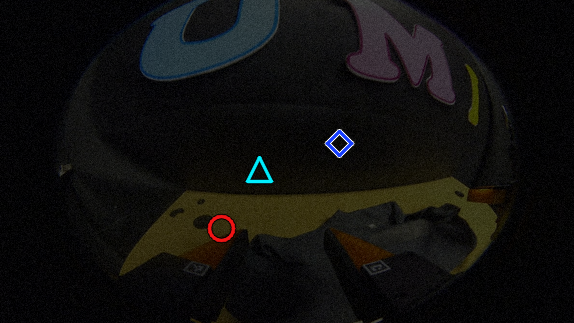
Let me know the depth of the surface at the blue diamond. I'd say 292 mm.
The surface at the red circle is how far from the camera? The depth is 289 mm.
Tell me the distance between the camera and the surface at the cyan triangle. 338 mm from the camera.
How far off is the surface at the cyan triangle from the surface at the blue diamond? 182 mm
